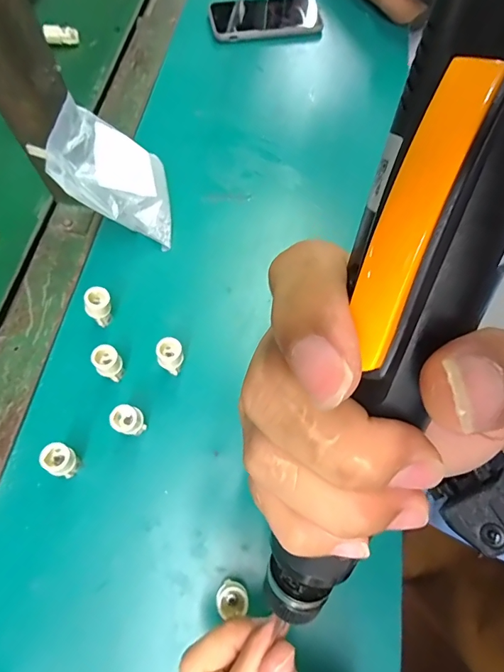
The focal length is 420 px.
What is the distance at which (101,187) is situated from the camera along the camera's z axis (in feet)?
1.170

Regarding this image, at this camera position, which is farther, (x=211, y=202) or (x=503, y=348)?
(x=211, y=202)

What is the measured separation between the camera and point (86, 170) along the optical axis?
35.5 cm

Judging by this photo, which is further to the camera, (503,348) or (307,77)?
(307,77)

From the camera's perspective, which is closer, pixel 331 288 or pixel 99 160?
pixel 331 288

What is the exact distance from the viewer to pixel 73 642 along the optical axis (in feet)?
0.925

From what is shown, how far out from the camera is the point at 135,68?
508 mm

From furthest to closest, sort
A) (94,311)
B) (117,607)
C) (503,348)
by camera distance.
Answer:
(94,311), (117,607), (503,348)

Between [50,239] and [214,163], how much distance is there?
186 millimetres

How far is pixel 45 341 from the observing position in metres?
0.364

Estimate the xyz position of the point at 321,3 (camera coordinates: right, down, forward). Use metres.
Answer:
(0.099, -0.473, 0.594)

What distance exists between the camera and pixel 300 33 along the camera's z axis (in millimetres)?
543

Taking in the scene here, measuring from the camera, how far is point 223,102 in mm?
482

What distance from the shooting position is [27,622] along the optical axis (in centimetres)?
28.2

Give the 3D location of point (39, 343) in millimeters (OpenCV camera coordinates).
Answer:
(-185, 6, 362)

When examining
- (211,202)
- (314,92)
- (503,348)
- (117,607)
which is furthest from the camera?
(314,92)

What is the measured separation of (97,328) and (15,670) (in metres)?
0.245

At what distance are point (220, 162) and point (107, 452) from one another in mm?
315

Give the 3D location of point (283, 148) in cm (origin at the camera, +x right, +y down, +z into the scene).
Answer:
(3.5, -21.1, 46.8)

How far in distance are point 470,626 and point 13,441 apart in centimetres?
36.7

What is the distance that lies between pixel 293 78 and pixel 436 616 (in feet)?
1.901

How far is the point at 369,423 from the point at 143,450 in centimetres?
27.0

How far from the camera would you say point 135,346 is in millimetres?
369
